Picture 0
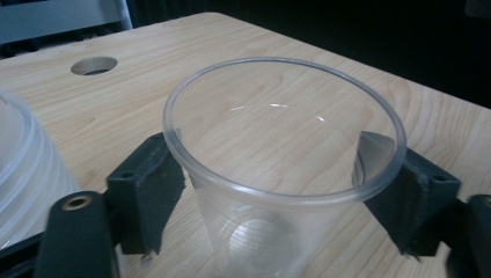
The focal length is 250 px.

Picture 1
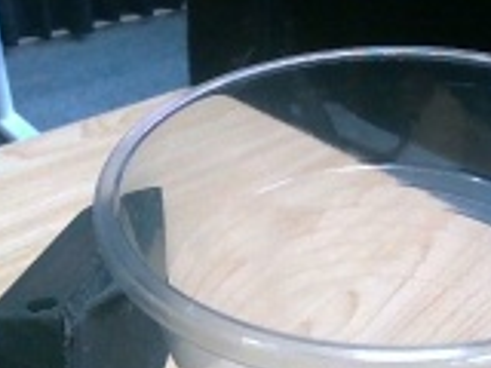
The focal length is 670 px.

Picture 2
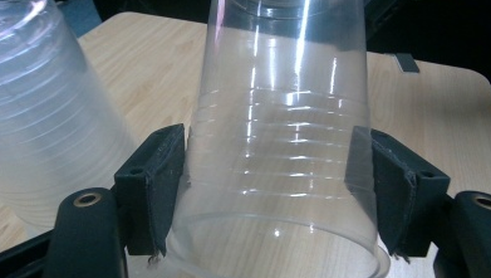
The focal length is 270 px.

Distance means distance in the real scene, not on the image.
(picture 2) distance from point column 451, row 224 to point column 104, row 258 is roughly eight centimetres
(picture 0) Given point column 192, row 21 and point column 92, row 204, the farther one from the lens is point column 192, row 21.
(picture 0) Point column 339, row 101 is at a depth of ten centimetres.
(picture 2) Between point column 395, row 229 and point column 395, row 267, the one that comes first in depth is point column 395, row 229.
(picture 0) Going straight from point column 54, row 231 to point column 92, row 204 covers one centimetre.
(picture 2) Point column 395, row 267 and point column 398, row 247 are sixteen centimetres apart.
